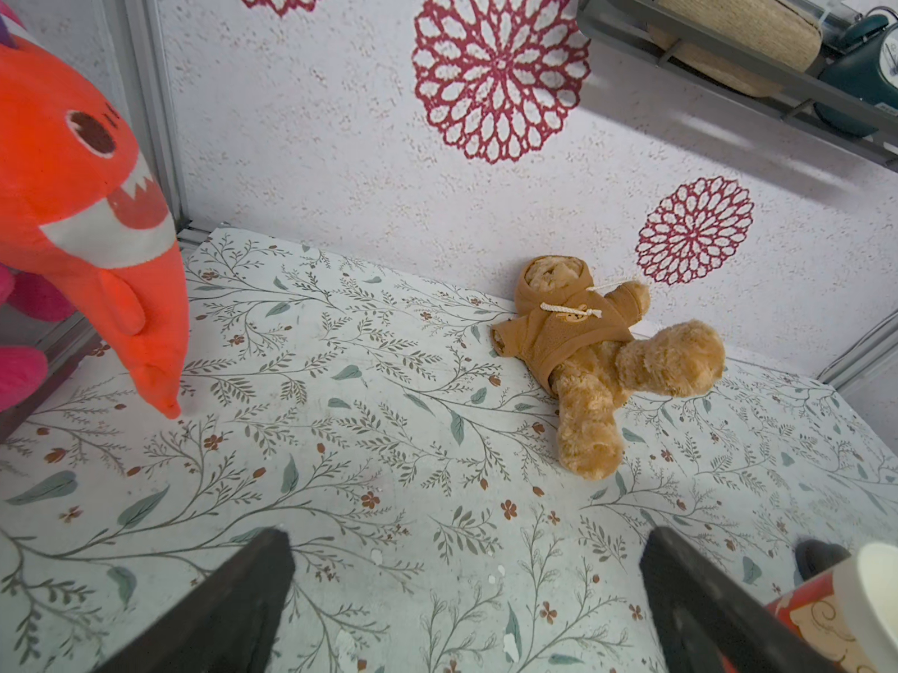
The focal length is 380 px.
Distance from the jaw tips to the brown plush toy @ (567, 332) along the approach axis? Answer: The approach-axis offset between the TCP and the brown plush toy @ (567, 332) is 0.335 metres.
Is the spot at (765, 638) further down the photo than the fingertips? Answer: Yes.
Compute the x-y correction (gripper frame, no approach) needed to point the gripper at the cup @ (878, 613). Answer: Depth aside, aligning with the cup @ (878, 613) needs a move of 0.201 metres to the right and 0.113 metres down.
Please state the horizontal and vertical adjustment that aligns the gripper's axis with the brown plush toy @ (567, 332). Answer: To line the gripper up with the brown plush toy @ (567, 332) in its own frame, it should move 0.108 metres to the right and 0.112 metres down.
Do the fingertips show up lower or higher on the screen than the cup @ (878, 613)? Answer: In the shot, the fingertips appear higher than the cup @ (878, 613).
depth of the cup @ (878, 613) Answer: The distance between the lens and the cup @ (878, 613) is 0.187 metres.
